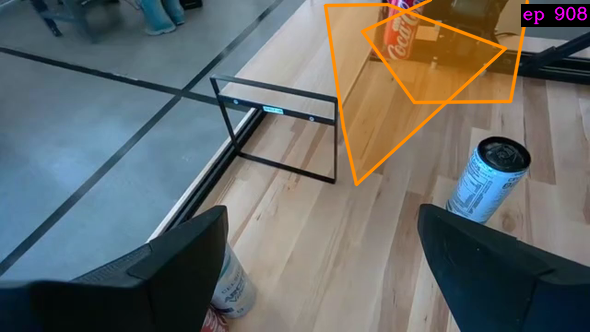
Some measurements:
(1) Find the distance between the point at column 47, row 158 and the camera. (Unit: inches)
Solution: 72.9 inches
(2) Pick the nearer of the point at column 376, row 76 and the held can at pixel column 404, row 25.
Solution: The held can at pixel column 404, row 25
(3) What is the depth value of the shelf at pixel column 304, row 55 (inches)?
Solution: 20.5 inches
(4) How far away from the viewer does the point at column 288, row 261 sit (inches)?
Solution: 17.3 inches
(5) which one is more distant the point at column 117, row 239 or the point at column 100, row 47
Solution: The point at column 100, row 47
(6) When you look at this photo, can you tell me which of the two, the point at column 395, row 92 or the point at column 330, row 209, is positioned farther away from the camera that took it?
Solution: The point at column 395, row 92
